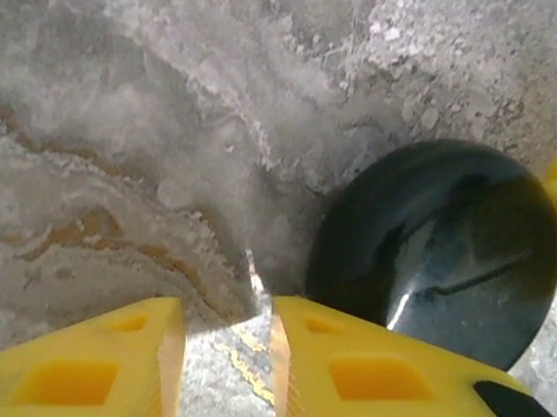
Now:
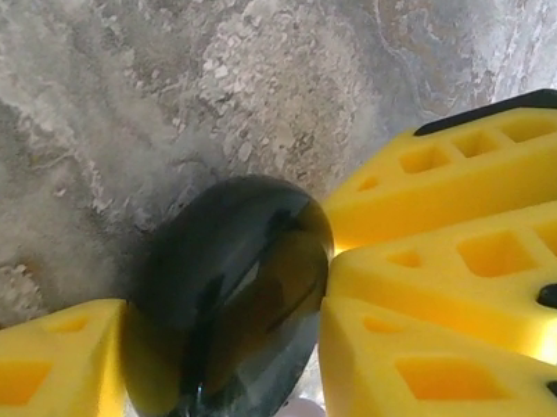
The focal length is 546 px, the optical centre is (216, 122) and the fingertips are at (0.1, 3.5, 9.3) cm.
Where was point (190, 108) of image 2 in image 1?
[358, 72]
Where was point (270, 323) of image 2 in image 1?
[458, 283]
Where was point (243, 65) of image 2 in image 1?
[418, 27]
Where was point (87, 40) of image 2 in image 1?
[244, 9]
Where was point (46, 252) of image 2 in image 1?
[219, 203]
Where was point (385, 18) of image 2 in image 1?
out of view
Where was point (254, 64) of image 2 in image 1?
[432, 25]
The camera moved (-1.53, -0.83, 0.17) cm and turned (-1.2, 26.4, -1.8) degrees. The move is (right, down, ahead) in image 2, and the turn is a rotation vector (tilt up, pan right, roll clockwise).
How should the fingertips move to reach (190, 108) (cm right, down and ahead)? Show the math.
In image 1: (358, 72)
Lens distortion: small
With the camera's turn undone = (358, 72) rotated by (1.2, -26.4, 1.8) degrees = (103, 61)
Shift in x = 103 - 190 = -87 px
Pixels from centre = 103 - 216 = -113 px
Depth = (focal length × move right - pixels from centre × move ahead) / shift = (546 × (-1.53) - (-113) × 0.17) / (-87) = (-835.38 - (-19.21)) / (-87) = -816.17 / (-87) = 9.4 cm
Right of the camera = (x - centre x) × depth / focal length = (190 - 216) × 9.4 / 546 = -0.4 cm
Down from the camera = (y - centre y) × depth / focal length = (108 - 122) × 9.4 / 546 = -0.2 cm
From the fingertips = (right, down, depth) - fingertips = (-0.4, -0.2, 9.4) - (0.1, 3.5, 9.3) = (-0.5, -3.7, 0.1) cm
If I closed now, would that point be between the fingertips? no
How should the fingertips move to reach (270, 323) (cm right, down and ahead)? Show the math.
In image 1: (458, 283)
Lens distortion: small
With the camera's turn undone = (458, 283) rotated by (1.2, -26.4, 1.8) degrees = (187, 261)
Shift in x = 187 - 270 = -83 px
Pixels from centre = 187 - 216 = -29 px
Depth = (focal length × move right - pixels from centre × move ahead) / shift = (546 × (-1.53) - (-29) × 0.17) / (-83) = (-835.38 - (-4.93)) / (-83) = -830.45 / (-83) = 10.0 cm
Right of the camera = (x - centre x) × depth / focal length = (270 - 216) × 10.0 / 546 = 1.0 cm
Down from the camera = (y - centre y) × depth / focal length = (323 - 122) × 10.0 / 546 = 3.7 cm
From the fingertips = (right, down, depth) - fingertips = (1.0, 3.7, 10.0) - (0.1, 3.5, 9.3) = (0.9, 0.2, 0.7) cm
If I closed now, would that point be between the fingertips? maybe
